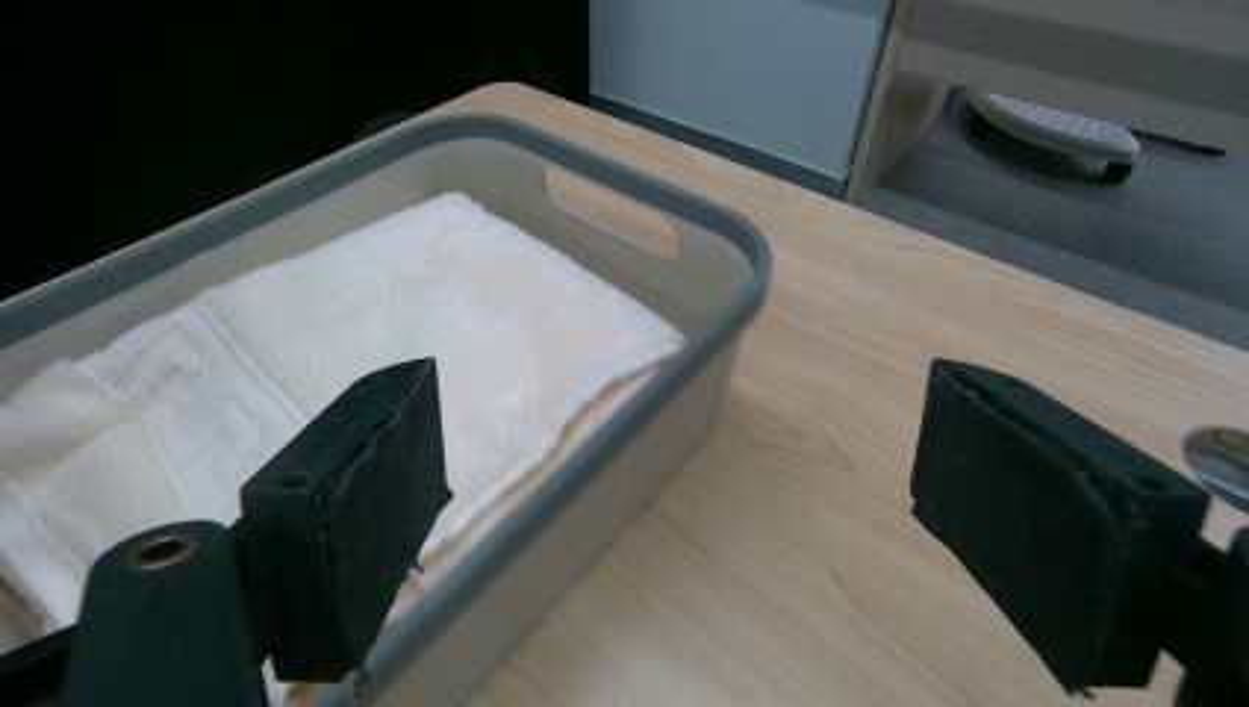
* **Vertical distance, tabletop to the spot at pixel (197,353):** 6.6 cm.
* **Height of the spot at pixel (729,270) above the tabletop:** 6.9 cm.
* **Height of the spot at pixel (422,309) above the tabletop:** 6.2 cm.
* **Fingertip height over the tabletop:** 14.6 cm.
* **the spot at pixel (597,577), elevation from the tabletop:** 0.0 cm.
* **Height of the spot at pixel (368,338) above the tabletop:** 6.2 cm.
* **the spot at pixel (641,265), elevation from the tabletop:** 4.9 cm.
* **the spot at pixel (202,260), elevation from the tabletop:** 7.8 cm.
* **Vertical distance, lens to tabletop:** 23.0 cm.
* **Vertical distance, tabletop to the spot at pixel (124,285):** 8.2 cm.
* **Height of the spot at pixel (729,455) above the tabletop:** 0.0 cm.
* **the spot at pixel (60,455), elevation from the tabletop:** 5.7 cm.
